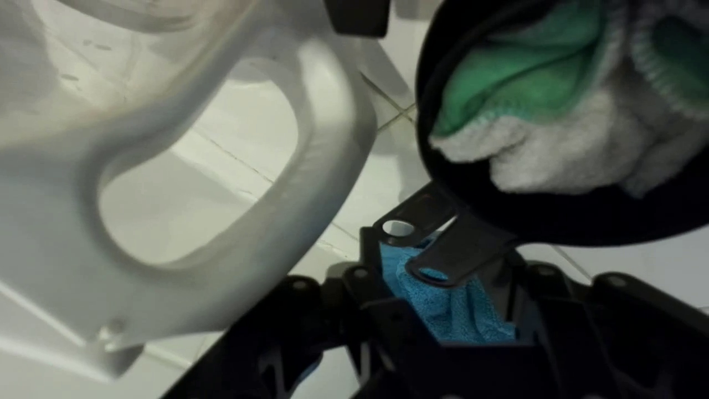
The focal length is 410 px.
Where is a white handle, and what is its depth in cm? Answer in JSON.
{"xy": [114, 301], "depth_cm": 7.4}
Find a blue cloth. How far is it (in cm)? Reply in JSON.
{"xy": [456, 311], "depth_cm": 29.9}
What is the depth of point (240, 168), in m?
0.274
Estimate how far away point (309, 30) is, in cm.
13.1
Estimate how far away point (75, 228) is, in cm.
7.3
